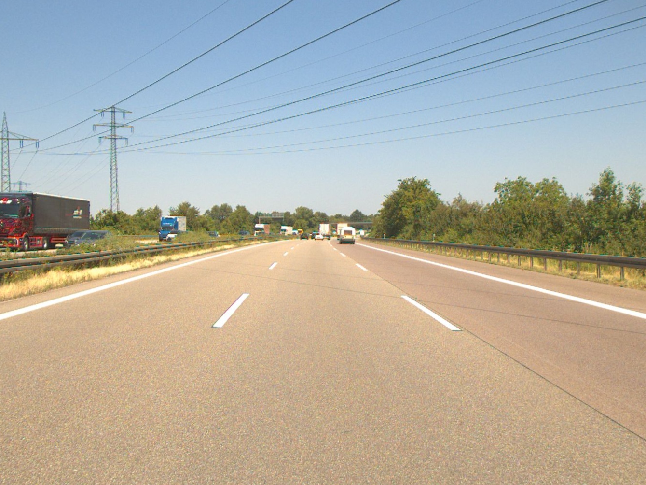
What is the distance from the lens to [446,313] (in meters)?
14.6

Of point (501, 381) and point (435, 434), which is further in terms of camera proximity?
point (501, 381)

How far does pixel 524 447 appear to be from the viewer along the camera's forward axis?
5.57 metres

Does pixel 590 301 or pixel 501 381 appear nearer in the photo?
pixel 501 381

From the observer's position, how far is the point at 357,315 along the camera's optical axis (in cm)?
1430

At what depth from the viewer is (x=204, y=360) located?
9.22 m

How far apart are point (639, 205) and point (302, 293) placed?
808 inches

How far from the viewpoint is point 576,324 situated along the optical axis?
1294cm

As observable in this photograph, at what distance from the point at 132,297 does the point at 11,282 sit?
4430mm

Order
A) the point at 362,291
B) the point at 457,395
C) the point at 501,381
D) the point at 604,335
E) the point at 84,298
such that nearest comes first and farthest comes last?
the point at 457,395 → the point at 501,381 → the point at 604,335 → the point at 84,298 → the point at 362,291

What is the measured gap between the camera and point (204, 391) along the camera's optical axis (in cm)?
743

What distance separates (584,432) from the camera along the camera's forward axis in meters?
6.02

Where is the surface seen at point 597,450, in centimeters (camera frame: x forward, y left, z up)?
(555, -195, -140)

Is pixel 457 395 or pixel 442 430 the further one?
pixel 457 395

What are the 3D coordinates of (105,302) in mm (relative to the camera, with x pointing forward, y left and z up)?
(16548, 4606, -1214)

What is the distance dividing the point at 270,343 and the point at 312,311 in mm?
4348

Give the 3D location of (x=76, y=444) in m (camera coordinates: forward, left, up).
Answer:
(5.59, 1.75, -1.37)

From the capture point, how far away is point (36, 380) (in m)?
7.94

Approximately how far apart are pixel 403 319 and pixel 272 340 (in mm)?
3578

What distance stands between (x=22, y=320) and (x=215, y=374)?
6.21m

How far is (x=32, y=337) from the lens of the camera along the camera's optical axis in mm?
11105

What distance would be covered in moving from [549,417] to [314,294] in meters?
12.2

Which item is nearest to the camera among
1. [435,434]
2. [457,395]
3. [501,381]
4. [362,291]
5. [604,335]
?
[435,434]
